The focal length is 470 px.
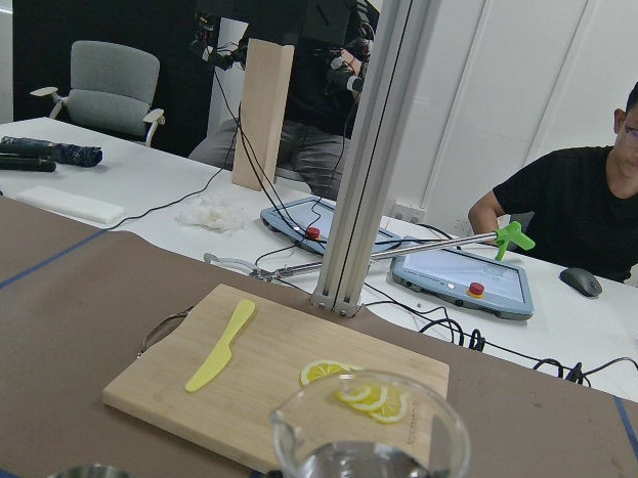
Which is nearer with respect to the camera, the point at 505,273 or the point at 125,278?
the point at 125,278

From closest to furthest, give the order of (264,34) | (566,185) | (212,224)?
1. (212,224)
2. (264,34)
3. (566,185)

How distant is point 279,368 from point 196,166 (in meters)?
1.01

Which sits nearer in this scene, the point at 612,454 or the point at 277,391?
the point at 277,391

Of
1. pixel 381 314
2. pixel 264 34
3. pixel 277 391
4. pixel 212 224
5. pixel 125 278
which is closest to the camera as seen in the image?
pixel 277 391

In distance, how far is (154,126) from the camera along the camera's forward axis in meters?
2.38

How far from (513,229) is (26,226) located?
1.02 meters

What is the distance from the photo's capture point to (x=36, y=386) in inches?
18.74

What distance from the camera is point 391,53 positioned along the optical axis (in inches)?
21.07

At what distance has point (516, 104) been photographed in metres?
2.27

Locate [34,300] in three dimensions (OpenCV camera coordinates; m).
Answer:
(-0.354, 0.076, 0.590)

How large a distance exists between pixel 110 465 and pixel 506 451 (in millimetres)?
402

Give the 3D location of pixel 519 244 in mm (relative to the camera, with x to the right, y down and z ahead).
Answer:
(510, 13, 1200)

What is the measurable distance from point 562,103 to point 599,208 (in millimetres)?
1179

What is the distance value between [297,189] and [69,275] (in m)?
0.94

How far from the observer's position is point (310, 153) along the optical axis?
161.7 centimetres

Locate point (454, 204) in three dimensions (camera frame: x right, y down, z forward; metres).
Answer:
(0.725, -0.187, 2.534)

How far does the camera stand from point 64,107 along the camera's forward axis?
8.064 feet

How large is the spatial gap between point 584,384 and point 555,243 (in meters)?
0.70

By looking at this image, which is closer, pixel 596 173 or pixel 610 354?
pixel 610 354

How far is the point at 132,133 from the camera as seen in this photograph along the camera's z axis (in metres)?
2.46

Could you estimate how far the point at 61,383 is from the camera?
1.594 feet

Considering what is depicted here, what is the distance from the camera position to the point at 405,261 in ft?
3.45
